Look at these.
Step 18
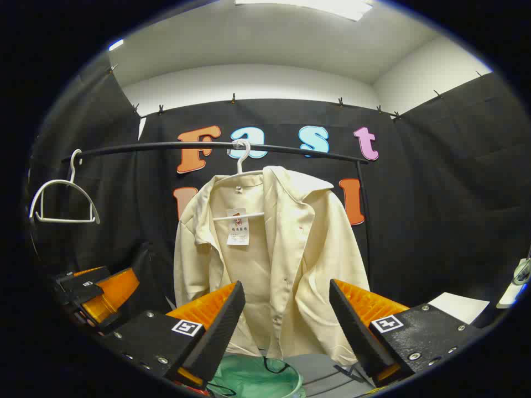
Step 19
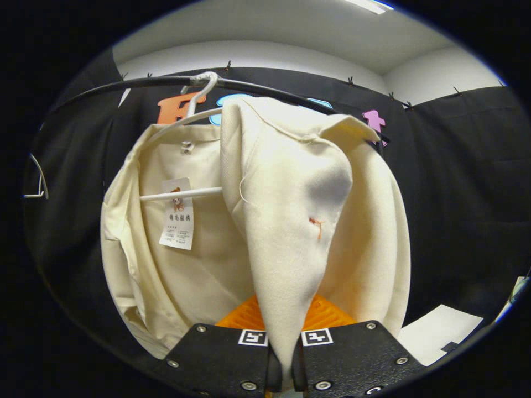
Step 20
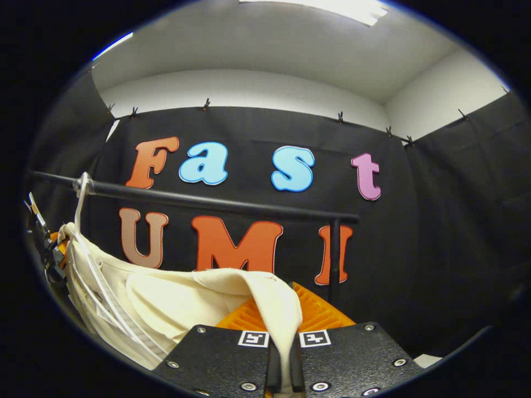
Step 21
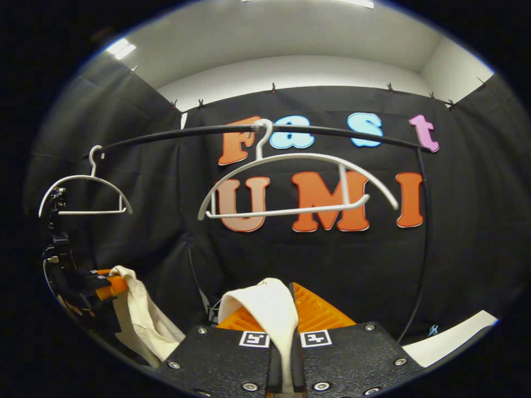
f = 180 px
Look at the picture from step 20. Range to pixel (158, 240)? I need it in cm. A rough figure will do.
68 cm

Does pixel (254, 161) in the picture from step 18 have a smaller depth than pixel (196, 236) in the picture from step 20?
No

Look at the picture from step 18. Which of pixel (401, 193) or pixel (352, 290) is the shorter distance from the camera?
Pixel (352, 290)

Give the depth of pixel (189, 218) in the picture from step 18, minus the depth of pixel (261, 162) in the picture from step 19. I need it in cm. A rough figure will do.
31 cm

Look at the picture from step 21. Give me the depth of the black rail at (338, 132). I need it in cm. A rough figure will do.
33 cm

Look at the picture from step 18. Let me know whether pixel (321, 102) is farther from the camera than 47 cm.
Yes

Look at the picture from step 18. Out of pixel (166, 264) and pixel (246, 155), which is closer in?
Pixel (246, 155)

